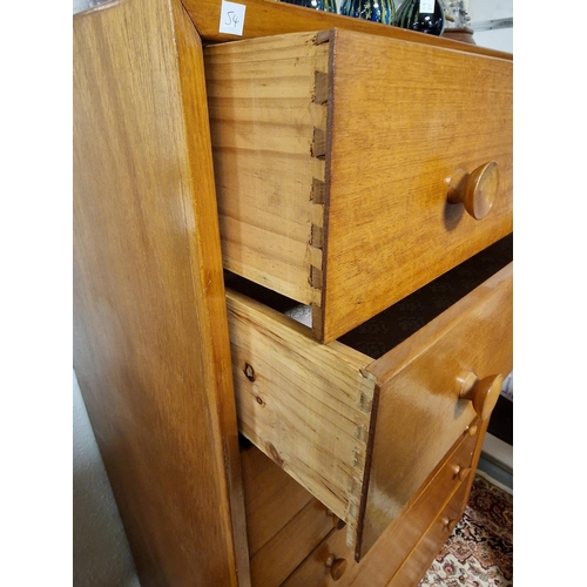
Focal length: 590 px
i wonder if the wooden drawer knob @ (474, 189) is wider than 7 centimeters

No

